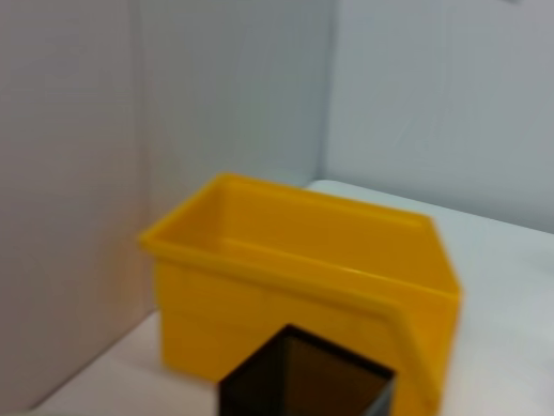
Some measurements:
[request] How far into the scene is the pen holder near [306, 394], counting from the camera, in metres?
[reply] approximately 0.40 m
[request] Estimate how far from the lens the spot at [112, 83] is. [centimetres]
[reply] approximately 46 cm
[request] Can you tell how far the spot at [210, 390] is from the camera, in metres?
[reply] approximately 0.50 m
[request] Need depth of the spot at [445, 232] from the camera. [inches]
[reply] approximately 30 in
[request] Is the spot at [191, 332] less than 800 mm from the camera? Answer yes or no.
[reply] yes
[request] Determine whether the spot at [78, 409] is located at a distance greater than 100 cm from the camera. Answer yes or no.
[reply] no
